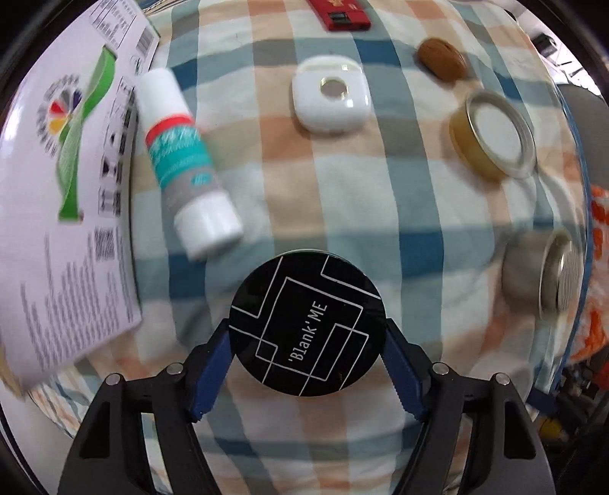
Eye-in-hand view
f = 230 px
- What's the camera depth reading for pixel (185, 200)?
A: 0.031 meters
B: 0.099 meters
C: 0.055 meters
- B
- Looking at this photo, is pixel (397, 431) farther from the camera than pixel (113, 315)?
A: No
B: Yes
- B
- checking depth order, pixel (147, 326) or pixel (469, 123) nearer the camera?
A: pixel (469, 123)
B: pixel (147, 326)
- A
